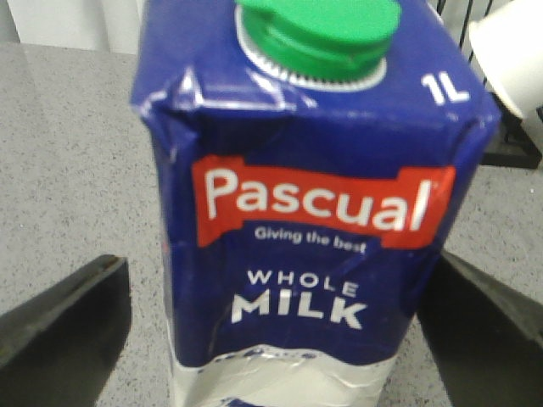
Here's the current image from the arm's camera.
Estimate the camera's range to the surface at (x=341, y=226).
roughly 9.4 cm
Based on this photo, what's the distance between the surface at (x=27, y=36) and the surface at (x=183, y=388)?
roughly 60.5 cm
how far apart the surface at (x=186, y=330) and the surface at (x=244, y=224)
roughly 3.7 cm
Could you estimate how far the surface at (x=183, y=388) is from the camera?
roughly 12.5 cm
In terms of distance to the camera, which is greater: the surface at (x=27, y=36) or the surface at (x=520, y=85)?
the surface at (x=27, y=36)
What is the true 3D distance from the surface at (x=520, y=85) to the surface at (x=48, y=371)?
roughly 36.2 cm
